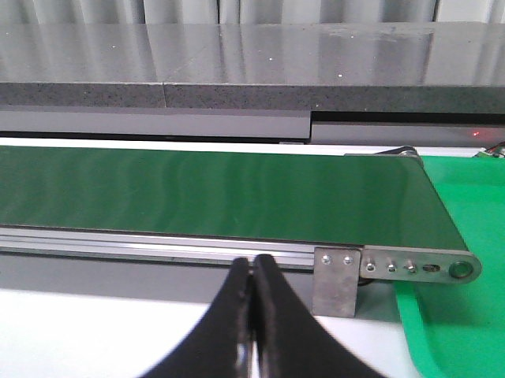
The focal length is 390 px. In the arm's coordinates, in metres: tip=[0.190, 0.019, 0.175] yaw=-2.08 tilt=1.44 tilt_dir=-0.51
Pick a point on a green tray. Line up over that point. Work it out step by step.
Green tray: at (458, 316)
Spot straight below the gripper: below the image
Error right in the image ≈ 0.157 m
Error up in the image ≈ 0.135 m
Image right, in the arm's axes = (cos(yaw), sin(yaw)) = (cos(-2.08), sin(-2.08)) = (-0.487, -0.873)
Image up, in the arm's axes = (-sin(yaw), cos(yaw)) = (0.873, -0.487)
Move = error right × image right + error up × image up = 0.157 × (-0.487, -0.873) + 0.135 × (0.873, -0.487) = (0.041, -0.203) m
Goal = tip + move = (0.190, 0.019) + (0.041, -0.203) = (0.231, -0.184) m
Distance to move = √(0.041² + (-0.203)²) = 0.207 m
Lined up to begin with (within 0.02 m)? 0.207 ≥ 0.02, so no
